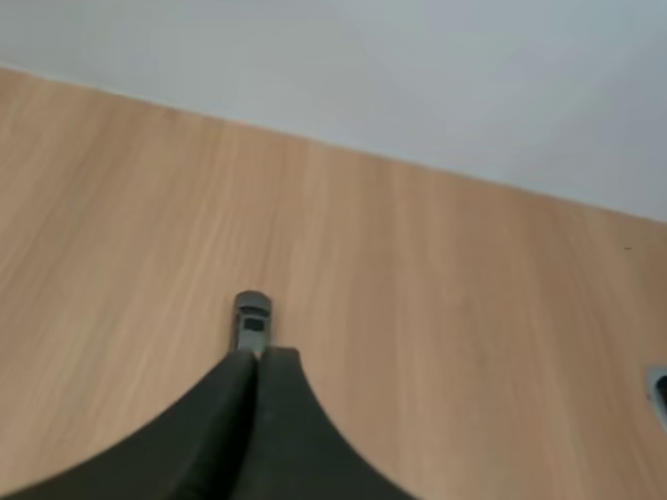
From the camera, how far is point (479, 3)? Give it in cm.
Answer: 46.2cm or so.
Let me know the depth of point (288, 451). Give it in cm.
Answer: That's 7.6cm.
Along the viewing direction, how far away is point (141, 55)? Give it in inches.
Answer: Point (141, 55) sits about 20.1in away.
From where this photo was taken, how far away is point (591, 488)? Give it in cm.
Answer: About 39.6cm.
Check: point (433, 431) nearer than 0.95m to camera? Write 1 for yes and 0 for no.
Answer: 1
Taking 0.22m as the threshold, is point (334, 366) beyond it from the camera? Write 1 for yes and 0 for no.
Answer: 1
